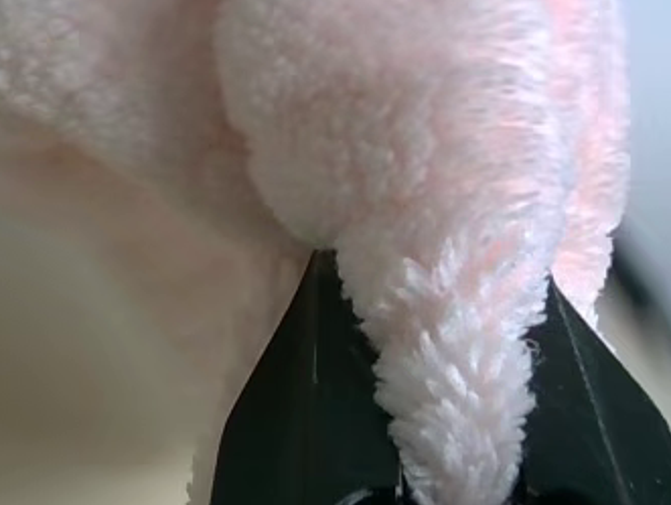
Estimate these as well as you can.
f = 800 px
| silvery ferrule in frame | no |
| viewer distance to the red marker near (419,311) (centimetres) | not visible |
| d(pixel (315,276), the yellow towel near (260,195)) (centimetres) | not visible |
| pixel (479,80) to the towel near (380,53) straight line (centimetres) | 0.9 |
